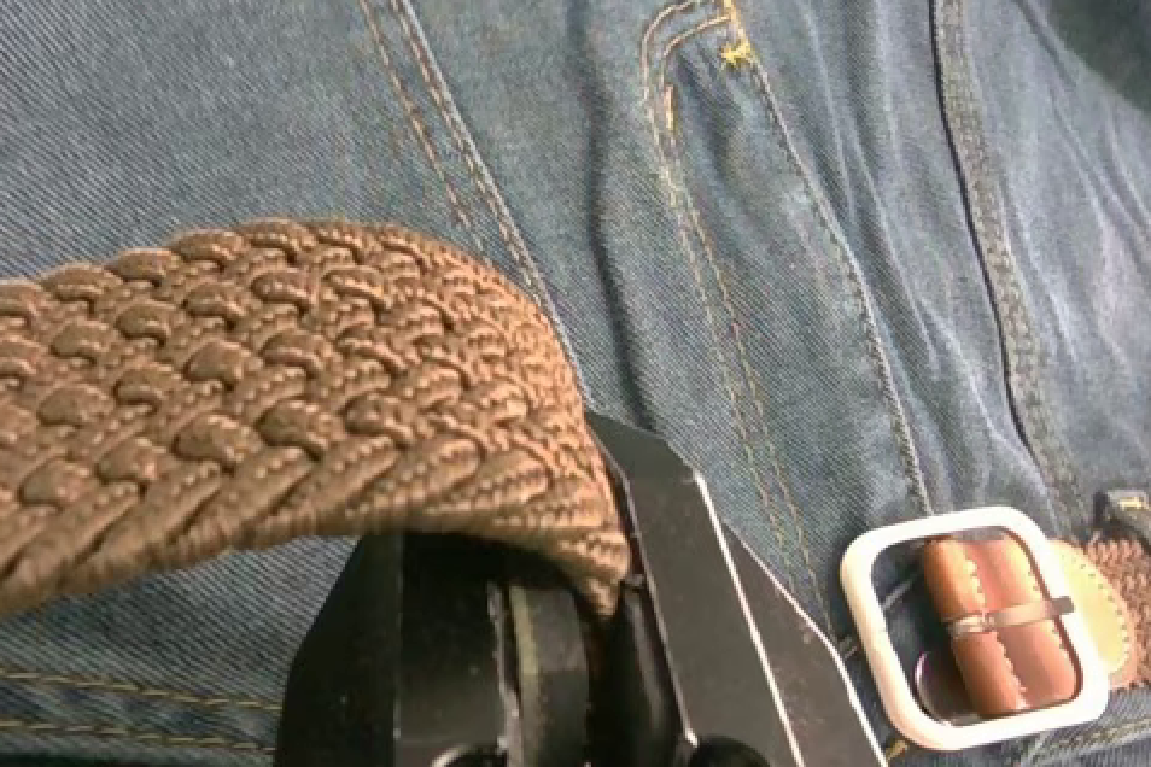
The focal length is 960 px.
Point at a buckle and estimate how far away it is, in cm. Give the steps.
Location: (920, 727)
Edge pixels: (941, 515), (1007, 739)
Span in pixels = √((1007 − 941)² + (739 − 515)²) = 234 px
Real span ≈ 4.5 cm
Distance = focal length × real span ÷ span in pixels = 960 × 4.5 ÷ 234 = 18.5 cm
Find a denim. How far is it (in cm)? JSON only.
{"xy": [855, 133], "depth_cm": 23.6}
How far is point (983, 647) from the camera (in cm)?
18.8
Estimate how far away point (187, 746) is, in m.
0.133
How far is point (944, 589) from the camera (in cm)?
19.4
